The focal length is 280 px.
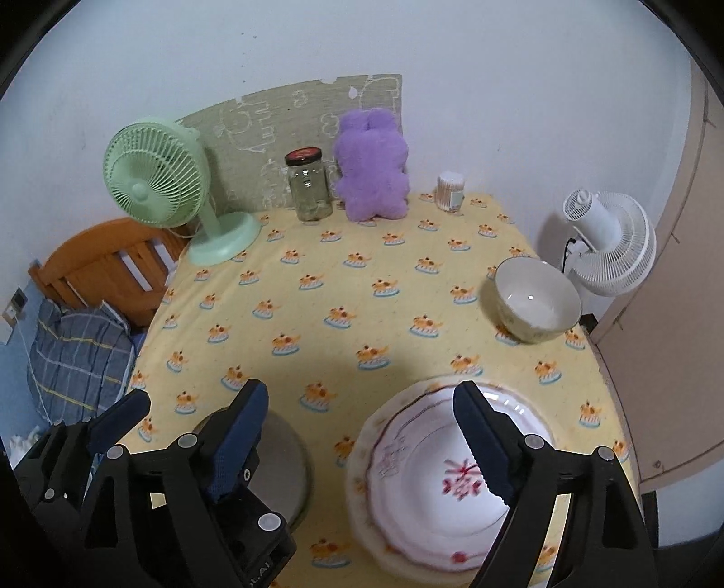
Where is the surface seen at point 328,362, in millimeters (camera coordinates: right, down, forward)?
(-39, 64, 338)

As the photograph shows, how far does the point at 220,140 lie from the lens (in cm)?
45.8

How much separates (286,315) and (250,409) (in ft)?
0.985

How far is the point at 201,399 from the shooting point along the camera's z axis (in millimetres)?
312

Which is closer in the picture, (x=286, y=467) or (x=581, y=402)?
(x=286, y=467)

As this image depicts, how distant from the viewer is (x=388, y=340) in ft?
1.151

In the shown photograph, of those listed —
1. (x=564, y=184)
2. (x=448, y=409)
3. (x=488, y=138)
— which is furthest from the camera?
(x=564, y=184)

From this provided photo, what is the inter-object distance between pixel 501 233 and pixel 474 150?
0.700 ft

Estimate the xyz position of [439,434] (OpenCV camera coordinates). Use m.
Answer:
(0.077, 0.120, 0.244)

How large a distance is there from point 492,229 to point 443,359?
310 mm

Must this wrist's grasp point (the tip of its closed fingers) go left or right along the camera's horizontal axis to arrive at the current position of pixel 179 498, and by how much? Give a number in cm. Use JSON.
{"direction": "left", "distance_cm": 4.9}

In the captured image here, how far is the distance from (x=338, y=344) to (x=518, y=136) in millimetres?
606

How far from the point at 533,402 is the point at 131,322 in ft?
4.033

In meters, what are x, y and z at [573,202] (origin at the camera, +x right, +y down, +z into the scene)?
(0.500, -0.252, 0.473)

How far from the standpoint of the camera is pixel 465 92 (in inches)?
16.11

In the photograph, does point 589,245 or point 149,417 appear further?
point 589,245

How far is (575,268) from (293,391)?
0.720m

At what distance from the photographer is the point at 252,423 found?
0.097 metres

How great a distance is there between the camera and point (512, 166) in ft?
1.757

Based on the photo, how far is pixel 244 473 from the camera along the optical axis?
82 millimetres

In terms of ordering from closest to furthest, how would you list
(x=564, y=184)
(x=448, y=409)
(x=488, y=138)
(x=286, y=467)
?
(x=286, y=467) < (x=448, y=409) < (x=488, y=138) < (x=564, y=184)

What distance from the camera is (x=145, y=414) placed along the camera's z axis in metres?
0.129

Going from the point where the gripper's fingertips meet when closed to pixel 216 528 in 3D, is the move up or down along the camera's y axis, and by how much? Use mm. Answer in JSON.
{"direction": "down", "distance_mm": 17}

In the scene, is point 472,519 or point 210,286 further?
point 210,286

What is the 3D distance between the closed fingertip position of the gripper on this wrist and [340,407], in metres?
0.186

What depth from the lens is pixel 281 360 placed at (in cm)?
34.3

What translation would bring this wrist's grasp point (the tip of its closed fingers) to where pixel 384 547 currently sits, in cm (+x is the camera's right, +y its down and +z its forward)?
(1.9, 16.0, 3.8)
